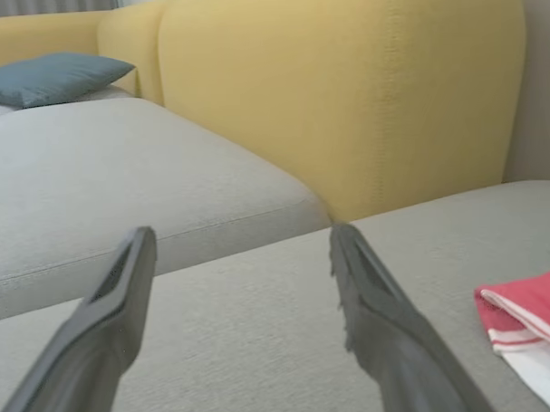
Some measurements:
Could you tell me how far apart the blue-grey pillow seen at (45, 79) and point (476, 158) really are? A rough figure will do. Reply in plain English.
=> The segment joining the blue-grey pillow seen at (45, 79) and point (476, 158) has a length of 138 cm.
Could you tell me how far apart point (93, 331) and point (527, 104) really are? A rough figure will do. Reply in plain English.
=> The segment joining point (93, 331) and point (527, 104) has a length of 85 cm.
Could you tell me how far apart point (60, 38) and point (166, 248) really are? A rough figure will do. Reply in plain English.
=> The segment joining point (60, 38) and point (166, 248) has a length of 238 cm.
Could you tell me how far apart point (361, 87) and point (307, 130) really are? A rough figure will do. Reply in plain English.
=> The segment joining point (361, 87) and point (307, 130) has a length of 15 cm.
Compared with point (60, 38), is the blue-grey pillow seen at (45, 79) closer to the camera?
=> yes
